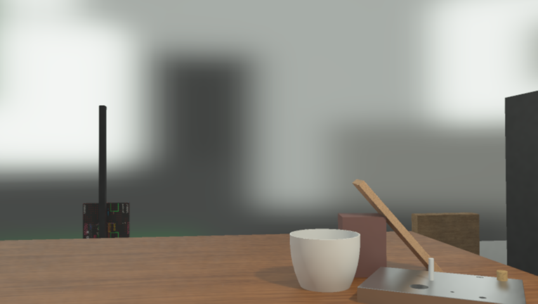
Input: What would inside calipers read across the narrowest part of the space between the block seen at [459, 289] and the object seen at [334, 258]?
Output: 2.3 cm
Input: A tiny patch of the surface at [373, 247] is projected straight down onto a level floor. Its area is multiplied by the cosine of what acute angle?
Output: 90°
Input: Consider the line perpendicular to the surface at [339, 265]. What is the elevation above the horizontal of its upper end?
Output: 10°
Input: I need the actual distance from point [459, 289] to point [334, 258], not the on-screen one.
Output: 17.4 cm
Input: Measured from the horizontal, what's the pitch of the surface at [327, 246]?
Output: 88°
